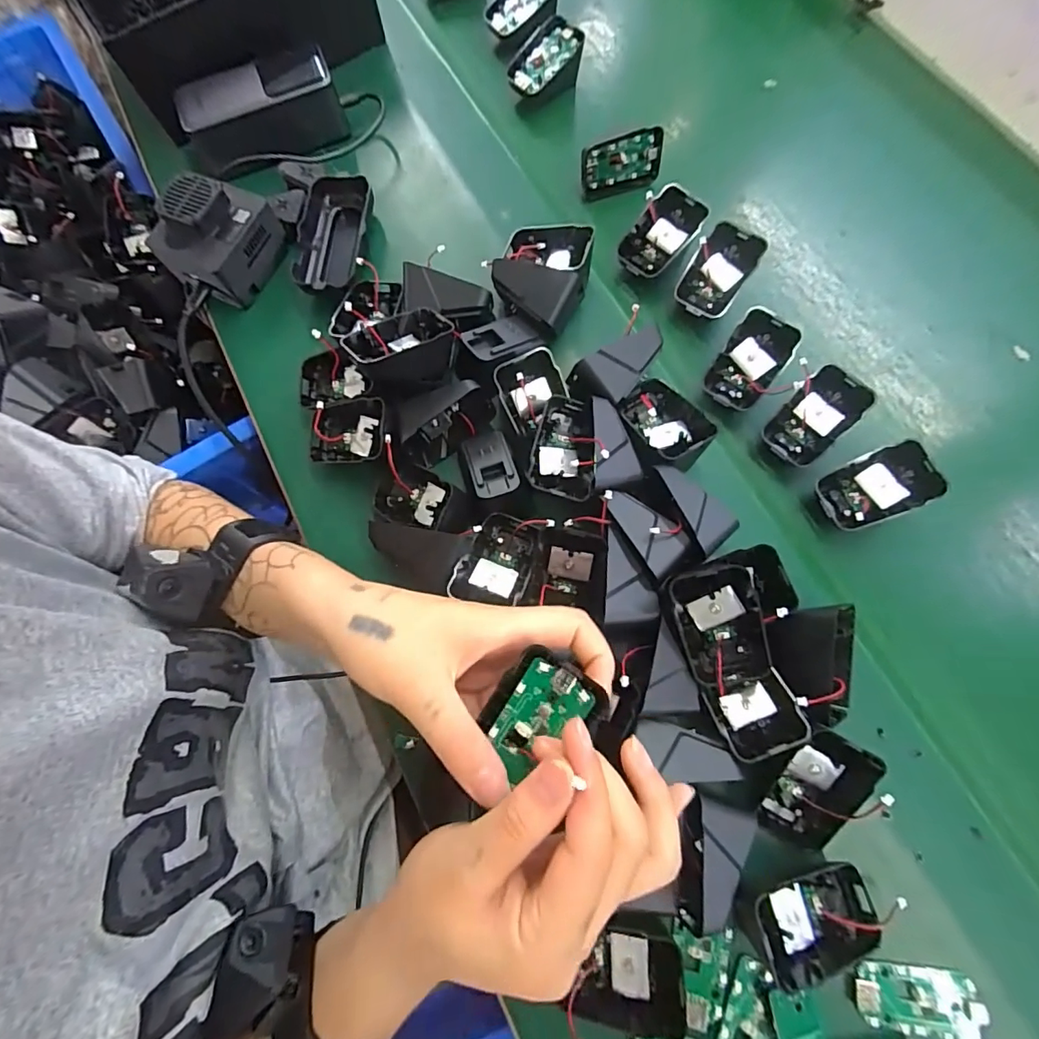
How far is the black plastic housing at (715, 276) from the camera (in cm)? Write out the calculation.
Edge pixels: (743, 230), (695, 316)
Real size ≈ 7.7 cm
Apparent size = √((743 - 695)² + (316 - 230)²) = 98 px
Focal length ≈ 500 px
Distance = focal length × real size / apparent size = 500 × 7.7 / 98 = 39.3 cm
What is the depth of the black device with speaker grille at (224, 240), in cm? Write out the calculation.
Edge pixels: (156, 204), (280, 262)
Real size ≈ 11.1 cm
Apparent size = √((280 - 156)² + (262 - 204)²) = 137 px
Distance = focal length × real size / apparent size = 500 × 11.1 / 137 = 40.5 cm
